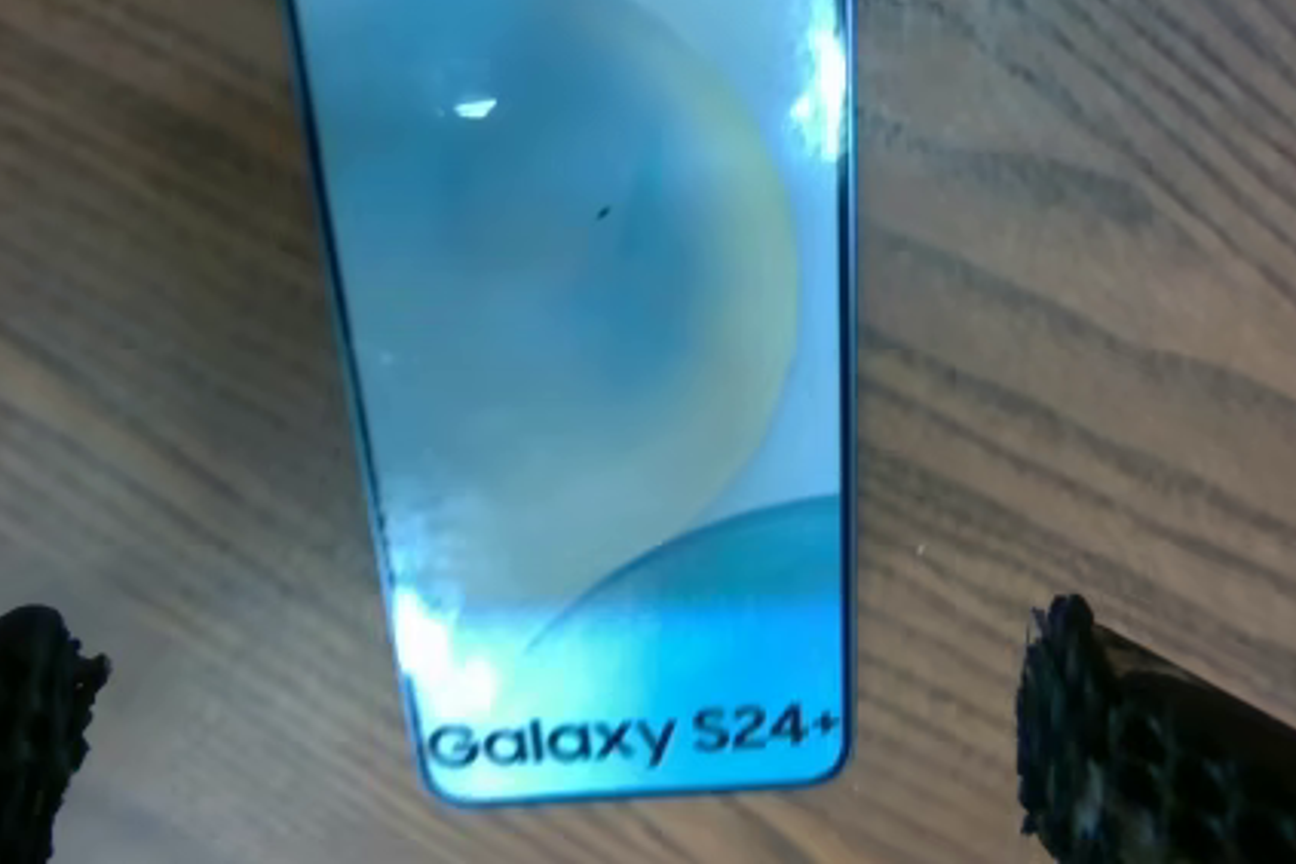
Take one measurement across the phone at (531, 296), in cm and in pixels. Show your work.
Physical span ≈ 7.5 cm
Edges: (337, 308), (851, 278)
Apparent span = √((851 − 337)² + (308 − 278)²) = 515 px
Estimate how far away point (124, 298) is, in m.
0.155
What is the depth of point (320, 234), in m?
0.151
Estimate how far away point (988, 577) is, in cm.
17.0
